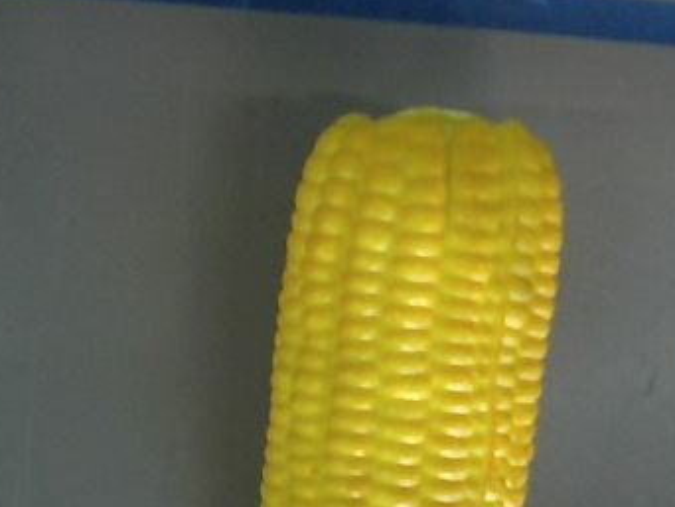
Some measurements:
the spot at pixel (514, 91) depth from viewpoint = 20.5 cm.
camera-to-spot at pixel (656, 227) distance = 20.7 cm.
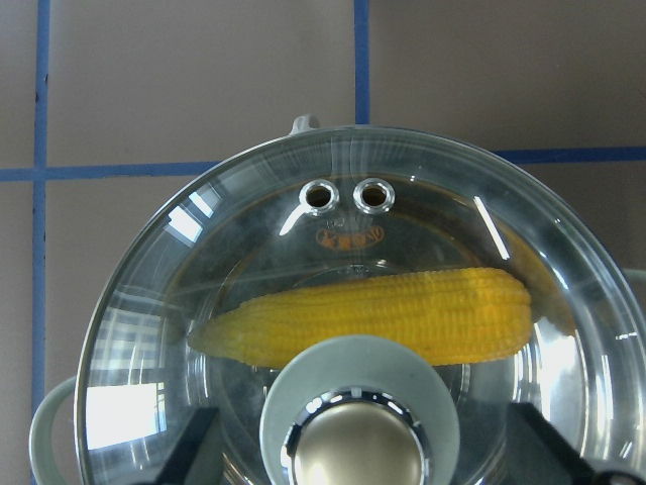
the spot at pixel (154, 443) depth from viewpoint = 21.9 cm.
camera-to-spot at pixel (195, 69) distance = 34.5 cm.
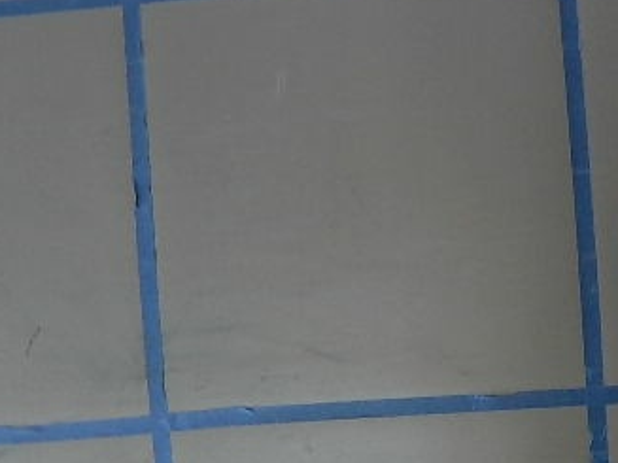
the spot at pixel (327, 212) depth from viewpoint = 48.7 cm.
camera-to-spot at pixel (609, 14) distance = 46.9 cm.
